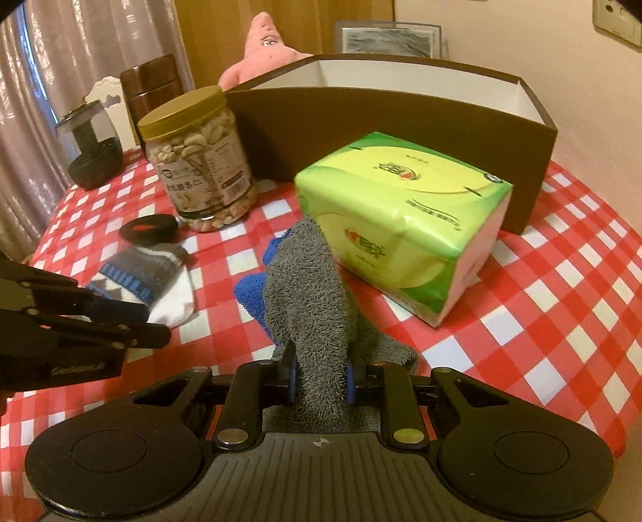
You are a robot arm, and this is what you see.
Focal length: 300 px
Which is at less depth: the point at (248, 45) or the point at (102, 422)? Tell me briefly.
Should be the point at (102, 422).
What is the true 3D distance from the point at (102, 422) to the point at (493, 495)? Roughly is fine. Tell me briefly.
Approximately 0.08 m.
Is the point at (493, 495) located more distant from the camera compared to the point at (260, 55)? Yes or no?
No.
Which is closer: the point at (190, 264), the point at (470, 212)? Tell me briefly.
Should be the point at (470, 212).
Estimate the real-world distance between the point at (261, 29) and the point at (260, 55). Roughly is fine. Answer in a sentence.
I'd say 0.10 m.
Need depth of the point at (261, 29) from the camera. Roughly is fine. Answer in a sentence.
That's 0.44 m.
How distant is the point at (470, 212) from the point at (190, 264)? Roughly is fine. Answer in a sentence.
That's roughly 0.25 m.
